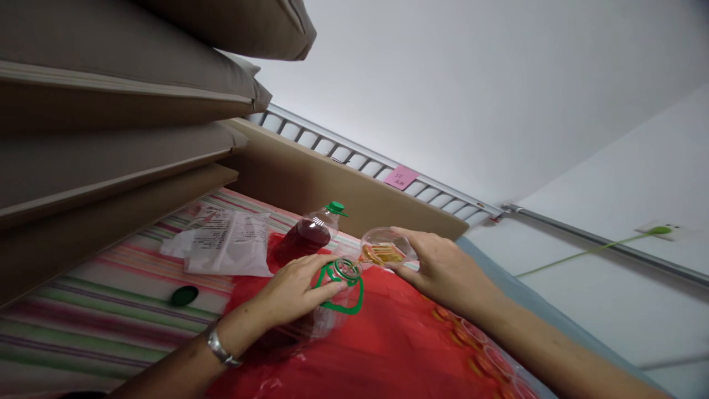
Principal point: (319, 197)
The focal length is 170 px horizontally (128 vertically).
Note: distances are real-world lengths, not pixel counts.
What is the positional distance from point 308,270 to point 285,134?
2.861 feet

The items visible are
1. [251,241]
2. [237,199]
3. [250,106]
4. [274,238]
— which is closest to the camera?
[250,106]

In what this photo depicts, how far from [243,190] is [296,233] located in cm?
51.8

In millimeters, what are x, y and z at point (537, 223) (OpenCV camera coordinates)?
(1286, 201, 1023)

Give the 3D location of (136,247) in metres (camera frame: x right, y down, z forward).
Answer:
(-0.419, 0.151, 0.398)

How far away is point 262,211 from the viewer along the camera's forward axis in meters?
0.734

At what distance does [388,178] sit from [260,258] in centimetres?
82.6

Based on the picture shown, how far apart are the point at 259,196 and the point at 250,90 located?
57.3 cm

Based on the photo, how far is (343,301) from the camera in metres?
0.245

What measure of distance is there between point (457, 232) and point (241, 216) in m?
1.147

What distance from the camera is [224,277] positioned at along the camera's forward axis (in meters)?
0.405

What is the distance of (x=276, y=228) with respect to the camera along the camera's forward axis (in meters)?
0.666

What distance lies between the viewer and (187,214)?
1.746 feet

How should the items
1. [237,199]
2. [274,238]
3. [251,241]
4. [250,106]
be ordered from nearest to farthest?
[250,106], [251,241], [274,238], [237,199]

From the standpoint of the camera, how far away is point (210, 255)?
41.2cm

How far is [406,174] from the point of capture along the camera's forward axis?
943 mm

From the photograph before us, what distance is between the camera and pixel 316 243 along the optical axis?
0.489m

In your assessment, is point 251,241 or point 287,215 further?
point 287,215

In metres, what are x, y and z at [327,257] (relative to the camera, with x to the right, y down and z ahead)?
(0.012, 0.114, 0.250)

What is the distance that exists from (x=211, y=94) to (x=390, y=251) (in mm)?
450

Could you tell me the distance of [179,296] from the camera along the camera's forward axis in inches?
12.98

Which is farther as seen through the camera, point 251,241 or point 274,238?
point 274,238
